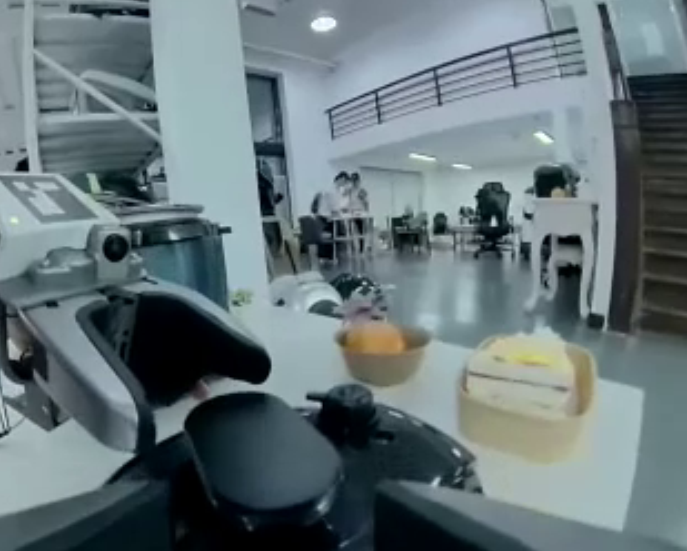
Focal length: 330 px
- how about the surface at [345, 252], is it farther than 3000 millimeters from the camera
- yes
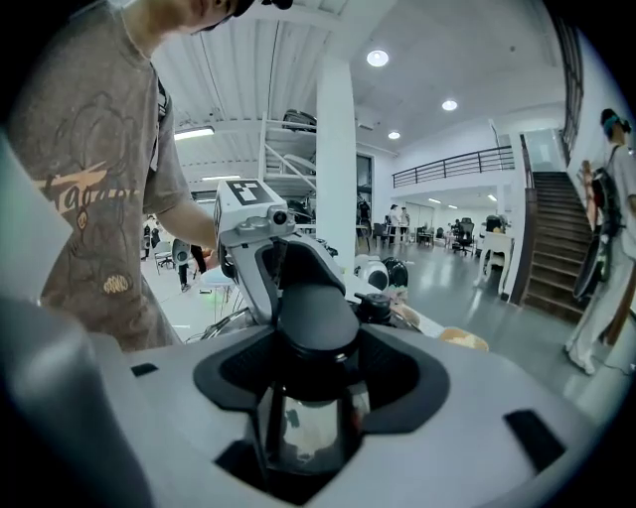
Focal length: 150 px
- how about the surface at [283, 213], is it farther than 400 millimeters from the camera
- no
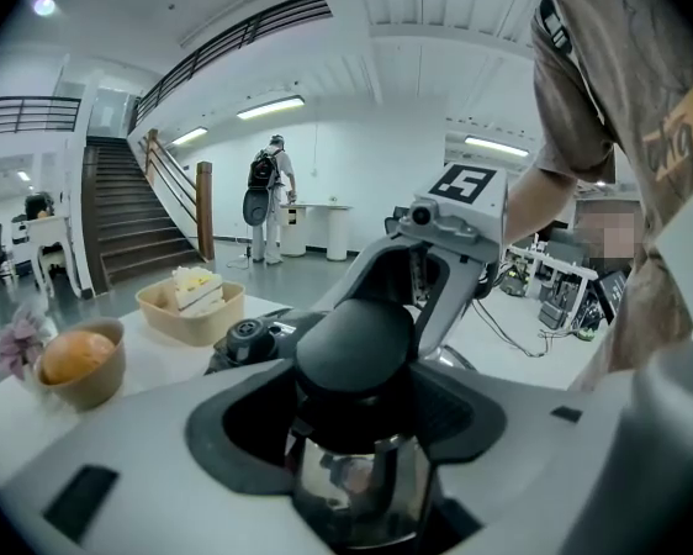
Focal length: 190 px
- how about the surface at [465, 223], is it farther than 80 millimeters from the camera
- yes
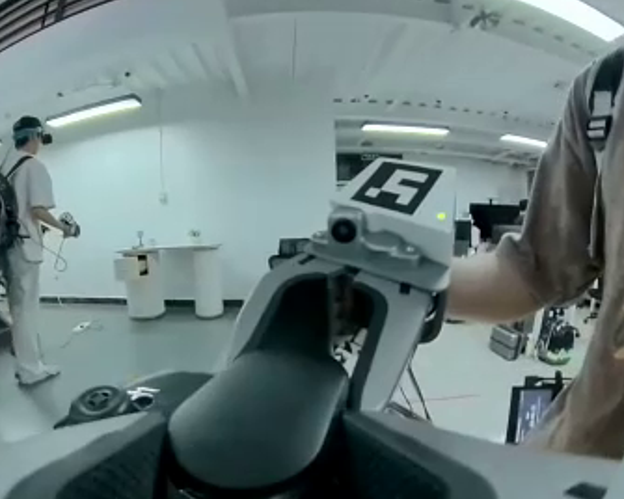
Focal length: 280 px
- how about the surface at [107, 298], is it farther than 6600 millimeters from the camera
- no
